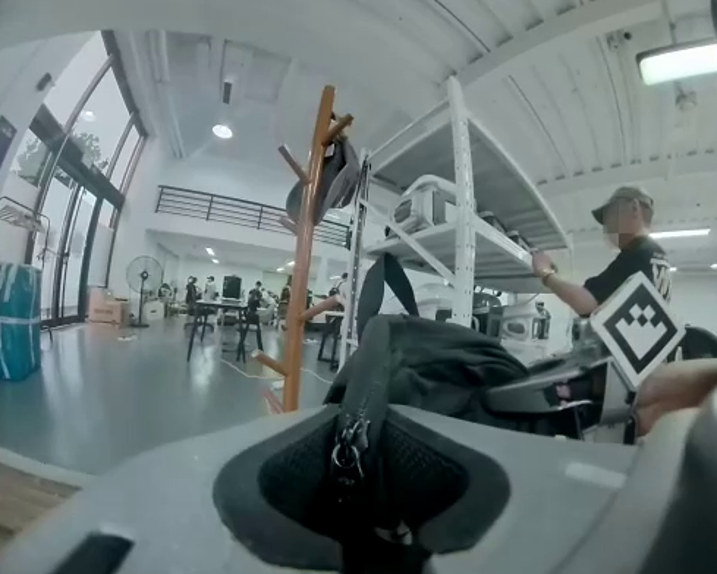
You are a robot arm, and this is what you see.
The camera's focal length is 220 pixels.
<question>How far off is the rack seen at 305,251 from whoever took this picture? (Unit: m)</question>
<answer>0.434 m</answer>
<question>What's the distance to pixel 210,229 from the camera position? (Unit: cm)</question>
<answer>500.7 cm</answer>
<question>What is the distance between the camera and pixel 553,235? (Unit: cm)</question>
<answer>135.7 cm</answer>
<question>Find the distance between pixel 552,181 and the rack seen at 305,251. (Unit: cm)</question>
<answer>339.2 cm</answer>
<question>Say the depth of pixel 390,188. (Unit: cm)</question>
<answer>116.9 cm</answer>
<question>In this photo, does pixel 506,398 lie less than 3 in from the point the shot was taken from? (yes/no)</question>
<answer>no</answer>
